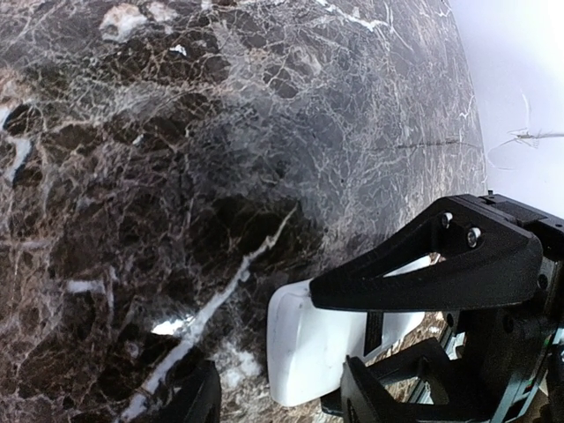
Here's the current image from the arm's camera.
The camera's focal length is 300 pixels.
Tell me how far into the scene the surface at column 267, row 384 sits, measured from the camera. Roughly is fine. 12cm
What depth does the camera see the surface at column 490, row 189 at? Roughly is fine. 59cm
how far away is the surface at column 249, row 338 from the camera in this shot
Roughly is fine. 11cm
